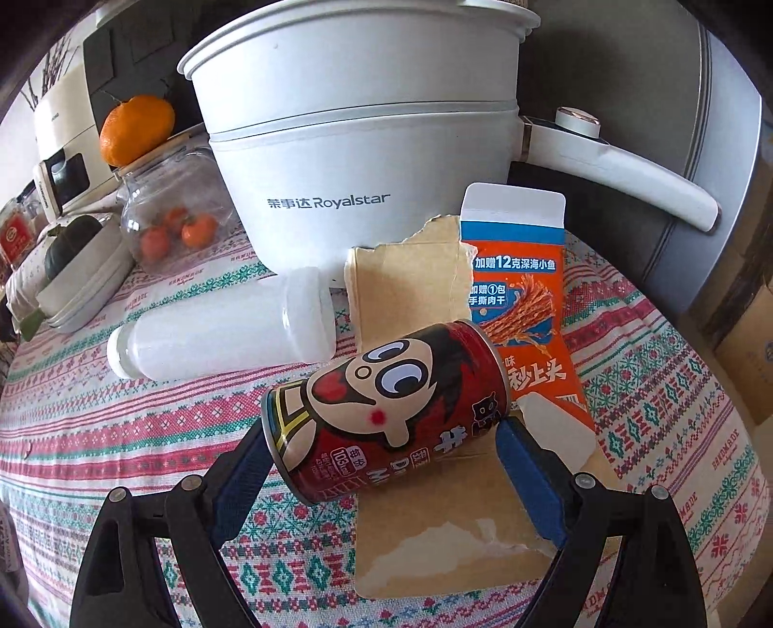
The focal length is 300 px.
(1) Is the red cartoon can's width bigger than 21 mm? (yes/no)
Solution: Yes.
(2) Who's closer to the camera, the red cartoon can or the white plastic bottle?
Solution: The red cartoon can.
(3) What is the direct line distance between the red cartoon can at (374, 415) and the white plastic bottle at (280, 319)?
Solution: 69 mm.
(4) Depth of the white electric cooking pot at (352, 121) from the viewer?
Solution: 98 mm.
